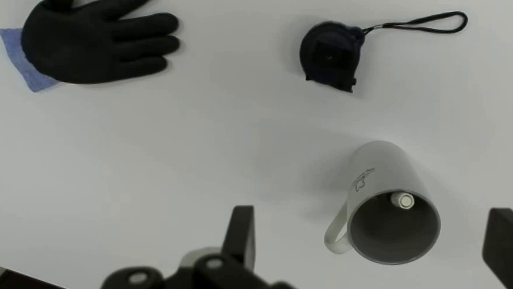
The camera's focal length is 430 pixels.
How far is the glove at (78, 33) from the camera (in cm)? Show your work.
Real size ≈ 15.6 cm
Opposite edges: (22, 37), (175, 28)
Size in the image = √((175 − 22)² + (37 − 28)²) = 153 px
Depth = focal length × real size ÷ size in the image = 430 × 15.6 ÷ 153 = 43.8 cm
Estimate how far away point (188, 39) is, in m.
0.457
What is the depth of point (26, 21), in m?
0.437
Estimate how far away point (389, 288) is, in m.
0.597
